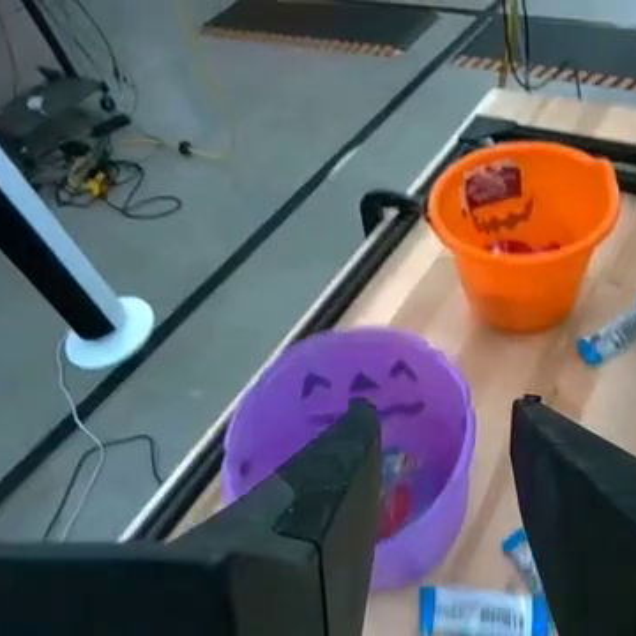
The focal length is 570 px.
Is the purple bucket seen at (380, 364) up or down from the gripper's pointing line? You'd move down.
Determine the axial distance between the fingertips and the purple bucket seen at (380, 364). The purple bucket seen at (380, 364): 331 mm.
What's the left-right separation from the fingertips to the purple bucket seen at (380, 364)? It comes to 23 mm to the left.
